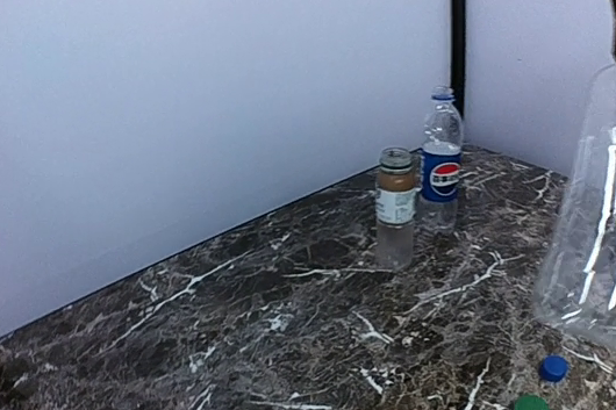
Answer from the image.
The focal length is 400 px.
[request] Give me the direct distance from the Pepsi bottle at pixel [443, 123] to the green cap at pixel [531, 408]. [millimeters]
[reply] It comes to 380 millimeters.
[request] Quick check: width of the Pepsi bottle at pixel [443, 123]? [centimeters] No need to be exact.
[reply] I'd put it at 6 centimeters.
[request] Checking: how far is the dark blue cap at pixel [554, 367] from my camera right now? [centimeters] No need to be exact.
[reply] Maybe 36 centimeters.
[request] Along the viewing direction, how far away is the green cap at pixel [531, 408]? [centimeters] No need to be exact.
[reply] Close to 33 centimeters.
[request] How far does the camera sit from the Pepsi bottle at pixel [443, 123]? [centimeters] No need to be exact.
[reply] The depth is 52 centimeters.
